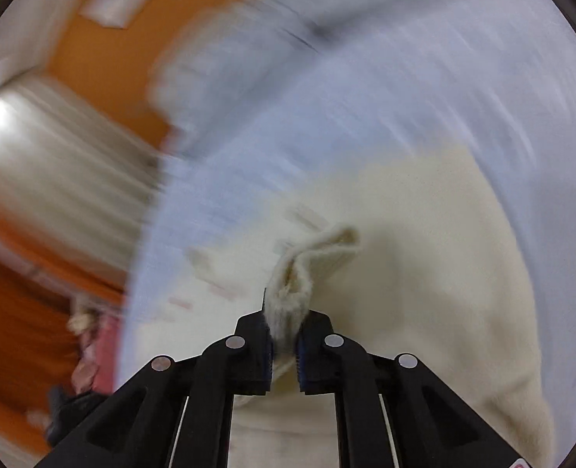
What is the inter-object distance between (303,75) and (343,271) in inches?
19.66

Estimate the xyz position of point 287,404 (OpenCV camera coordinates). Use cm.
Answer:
(0.0, 13.6, 15.7)

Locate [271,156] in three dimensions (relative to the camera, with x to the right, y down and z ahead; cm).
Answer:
(-2.7, -12.5, 37.1)

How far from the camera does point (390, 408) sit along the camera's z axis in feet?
0.200

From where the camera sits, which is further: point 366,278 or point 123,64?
point 123,64

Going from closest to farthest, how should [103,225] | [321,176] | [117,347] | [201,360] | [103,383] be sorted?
[201,360]
[321,176]
[103,383]
[117,347]
[103,225]

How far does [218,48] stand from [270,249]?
1.204 metres

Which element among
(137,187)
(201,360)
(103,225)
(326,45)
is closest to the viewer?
(201,360)

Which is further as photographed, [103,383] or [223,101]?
[103,383]

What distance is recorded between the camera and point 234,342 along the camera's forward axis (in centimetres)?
8.0

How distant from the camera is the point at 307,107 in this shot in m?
0.374

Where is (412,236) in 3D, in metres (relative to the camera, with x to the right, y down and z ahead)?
(0.092, 0.002, 0.161)

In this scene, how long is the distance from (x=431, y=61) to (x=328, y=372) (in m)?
0.368

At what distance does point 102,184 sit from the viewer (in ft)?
4.125

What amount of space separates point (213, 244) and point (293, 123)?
24.0 cm

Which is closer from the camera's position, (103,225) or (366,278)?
(366,278)

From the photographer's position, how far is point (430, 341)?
0.119 metres

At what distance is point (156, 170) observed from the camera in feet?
5.714

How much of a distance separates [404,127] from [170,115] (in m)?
1.627

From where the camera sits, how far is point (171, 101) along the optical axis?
126.1cm

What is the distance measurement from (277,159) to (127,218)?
1.436 meters

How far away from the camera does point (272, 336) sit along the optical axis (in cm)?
9.2

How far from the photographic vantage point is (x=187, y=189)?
617mm
